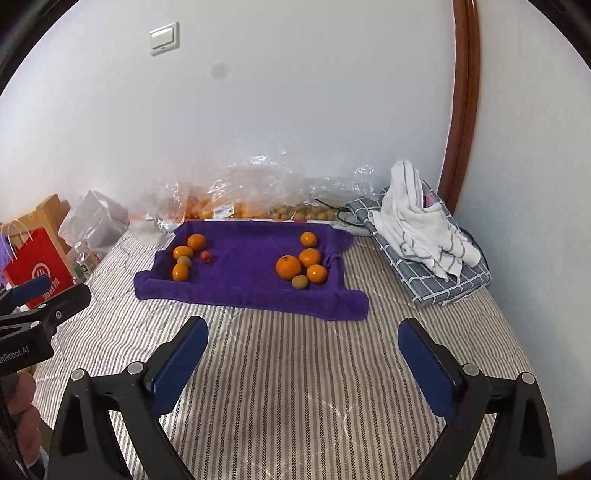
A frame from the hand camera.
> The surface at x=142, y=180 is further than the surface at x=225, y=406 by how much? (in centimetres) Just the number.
39.5
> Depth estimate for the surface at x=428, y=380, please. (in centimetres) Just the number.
6.9
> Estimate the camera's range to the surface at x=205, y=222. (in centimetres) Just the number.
51.2
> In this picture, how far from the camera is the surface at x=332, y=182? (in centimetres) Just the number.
51.4
